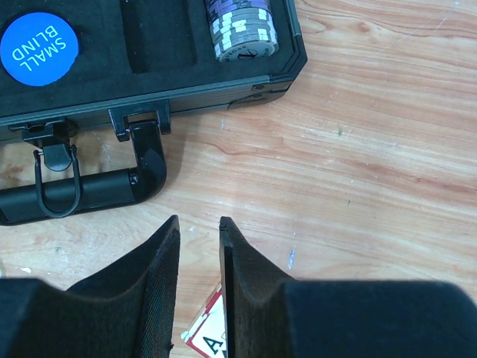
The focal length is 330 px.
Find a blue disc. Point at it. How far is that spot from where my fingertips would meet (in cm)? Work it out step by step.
Where the fingertips would meet: at (201, 226), depth ≈ 14.9 cm
Blue disc: at (39, 44), depth ≈ 21.2 cm
Forward = object depth − fingertip depth = 21.2 − 14.9 = 6.3 cm
Right of the fingertips ≈ -10.7 cm
Down from the fingertips ≈ -10.9 cm
Distance = √(forward² + right² + down²) = √(6.3² + (-10.7)² + (-10.9)²) = 16.5 cm
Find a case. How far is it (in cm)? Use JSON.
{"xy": [148, 75], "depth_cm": 19.8}
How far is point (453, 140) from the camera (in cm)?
25.9
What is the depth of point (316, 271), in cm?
24.4
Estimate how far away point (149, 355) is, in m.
0.077
